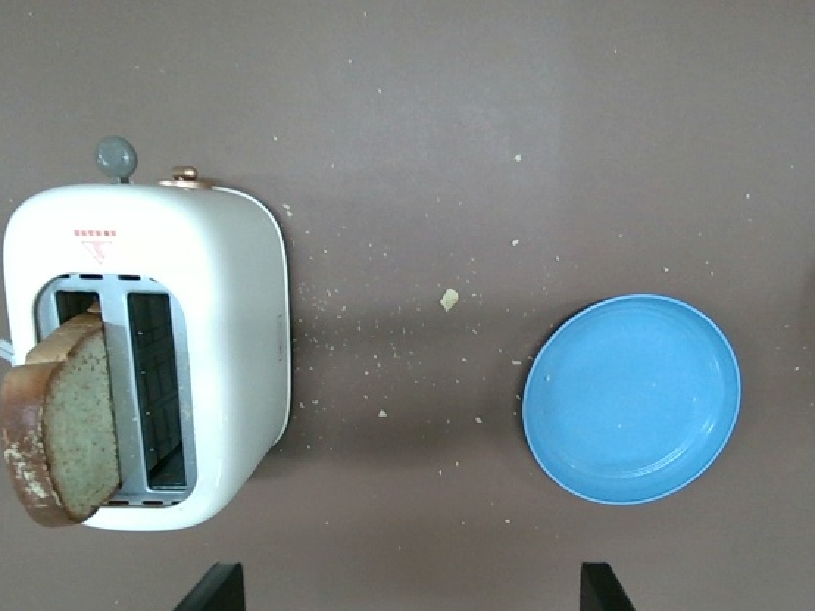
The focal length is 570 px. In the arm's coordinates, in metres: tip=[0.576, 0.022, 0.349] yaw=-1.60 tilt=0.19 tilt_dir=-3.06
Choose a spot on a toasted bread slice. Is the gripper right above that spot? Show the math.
Toasted bread slice: at (58, 427)
Going straight down, the gripper lands at: (429, 319)
Error right in the image ≈ -0.194 m
Error up in the image ≈ -0.007 m
Image right, in the arm's axes = (cos(yaw), sin(yaw)) = (cos(-1.60), sin(-1.60)) = (-0.029, -1.000)
Image up, in the arm's axes = (-sin(yaw), cos(yaw)) = (1.000, -0.029)
Move = error right × image right + error up × image up = -0.194 × (-0.029, -1.000) + (-0.007) × (1.000, -0.029) = (-0.001, 0.194) m
Goal = tip + move = (0.576, 0.022) + (-0.001, 0.194) = (0.575, 0.216) m
Distance to move = √((-0.001)² + 0.194²) = 0.194 m
Lined up (within 0.02 m)? 0.194 ≥ 0.02, so no
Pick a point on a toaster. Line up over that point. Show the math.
Toaster: at (178, 256)
Going straight down, the gripper lands at: (429, 319)
Error right in the image ≈ -0.141 m
Error up in the image ≈ 0.075 m
Image right, in the arm's axes = (cos(yaw), sin(yaw)) = (cos(-1.60), sin(-1.60)) = (-0.029, -1.000)
Image up, in the arm's axes = (-sin(yaw), cos(yaw)) = (1.000, -0.029)
Move = error right × image right + error up × image up = -0.141 × (-0.029, -1.000) + 0.075 × (1.000, -0.029) = (0.079, 0.139) m
Goal = tip + move = (0.576, 0.022) + (0.079, 0.139) = (0.655, 0.161) m
Distance to move = √(0.079² + 0.139²) = 0.160 m
Lined up before moving (within 0.02 m)? 0.160 ≥ 0.02, so no
